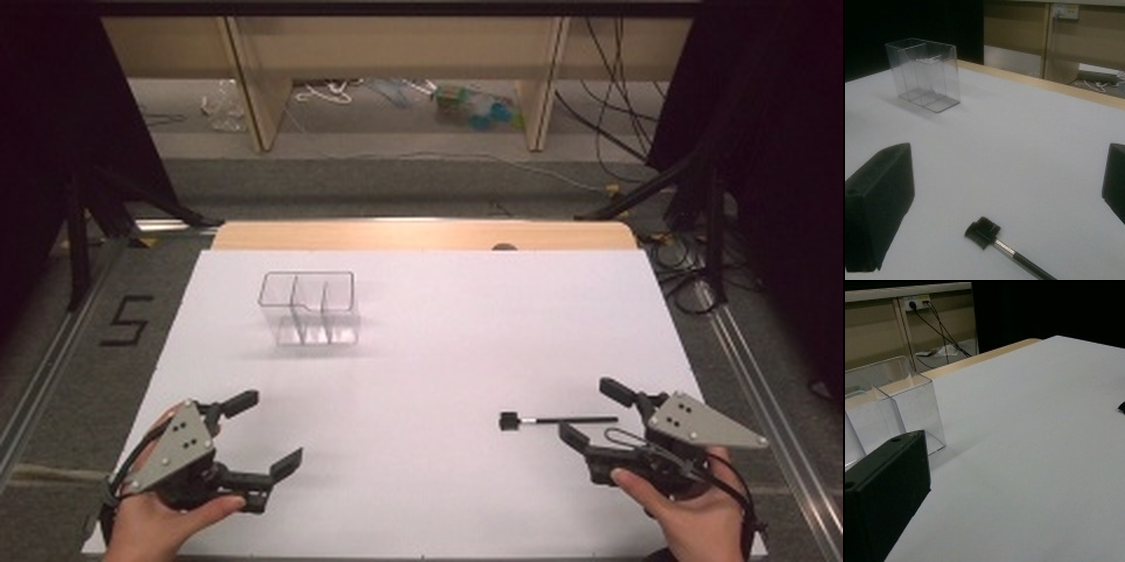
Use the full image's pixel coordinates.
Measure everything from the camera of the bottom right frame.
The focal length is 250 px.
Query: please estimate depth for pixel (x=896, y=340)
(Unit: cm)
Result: Around 161.2 centimetres
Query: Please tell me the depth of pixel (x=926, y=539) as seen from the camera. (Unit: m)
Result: Around 0.218 metres
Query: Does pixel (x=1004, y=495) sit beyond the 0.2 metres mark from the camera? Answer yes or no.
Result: Yes
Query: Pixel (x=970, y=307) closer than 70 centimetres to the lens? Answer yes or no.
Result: No
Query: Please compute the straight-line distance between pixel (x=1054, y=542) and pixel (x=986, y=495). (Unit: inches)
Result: Around 3.1 inches
